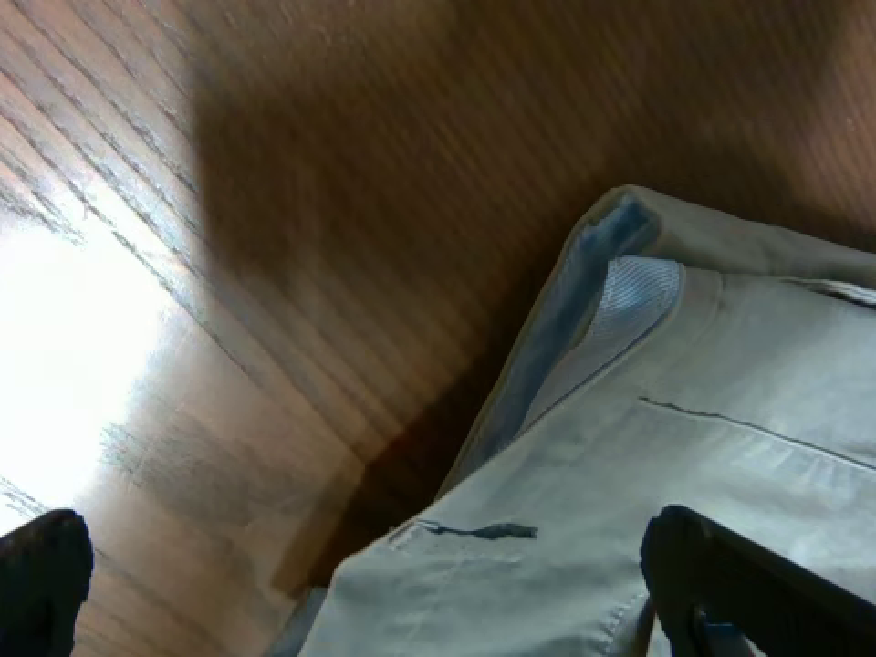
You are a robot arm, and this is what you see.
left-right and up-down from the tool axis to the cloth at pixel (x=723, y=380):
0.112 meters to the right and 0.024 meters down.
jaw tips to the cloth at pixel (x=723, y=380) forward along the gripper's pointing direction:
0.089 meters.
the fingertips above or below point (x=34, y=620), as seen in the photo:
Above.
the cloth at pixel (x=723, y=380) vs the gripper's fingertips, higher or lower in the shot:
Higher.
